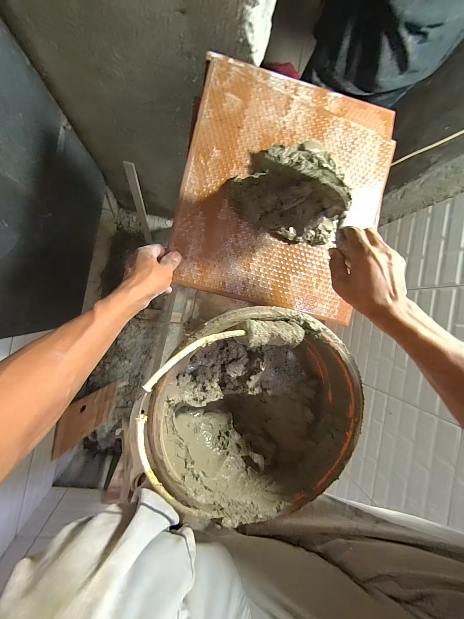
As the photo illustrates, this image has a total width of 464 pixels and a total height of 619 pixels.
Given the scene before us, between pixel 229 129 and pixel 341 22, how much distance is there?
0.552 metres

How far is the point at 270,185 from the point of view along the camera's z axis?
14.65 inches

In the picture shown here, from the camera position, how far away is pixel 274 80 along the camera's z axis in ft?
1.504

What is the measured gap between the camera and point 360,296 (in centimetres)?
33.0

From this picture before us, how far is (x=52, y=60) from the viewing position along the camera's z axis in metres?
0.587

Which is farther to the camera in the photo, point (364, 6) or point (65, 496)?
point (65, 496)

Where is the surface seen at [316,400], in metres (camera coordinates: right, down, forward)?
(0.136, 0.146, 0.390)

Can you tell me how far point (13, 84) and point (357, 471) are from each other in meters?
1.608

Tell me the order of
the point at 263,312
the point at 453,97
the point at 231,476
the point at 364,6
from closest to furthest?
the point at 263,312
the point at 231,476
the point at 364,6
the point at 453,97

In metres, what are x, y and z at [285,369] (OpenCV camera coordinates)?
(0.084, 0.094, 0.384)

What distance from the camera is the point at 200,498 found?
292 millimetres

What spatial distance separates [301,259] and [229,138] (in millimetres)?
258

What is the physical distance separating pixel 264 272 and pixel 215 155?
0.229 metres

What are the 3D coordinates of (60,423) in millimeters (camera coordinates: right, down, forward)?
(-771, 514, 1096)

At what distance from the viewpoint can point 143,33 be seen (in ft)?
1.557

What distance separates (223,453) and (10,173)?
2.510ft

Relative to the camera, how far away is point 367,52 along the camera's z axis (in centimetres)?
66.2

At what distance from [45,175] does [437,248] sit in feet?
4.118

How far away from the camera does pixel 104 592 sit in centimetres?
13.2

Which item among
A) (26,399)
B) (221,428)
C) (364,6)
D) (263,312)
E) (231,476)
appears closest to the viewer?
(26,399)

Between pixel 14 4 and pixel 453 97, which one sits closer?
pixel 14 4

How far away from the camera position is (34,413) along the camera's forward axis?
213 millimetres

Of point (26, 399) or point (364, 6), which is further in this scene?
point (364, 6)
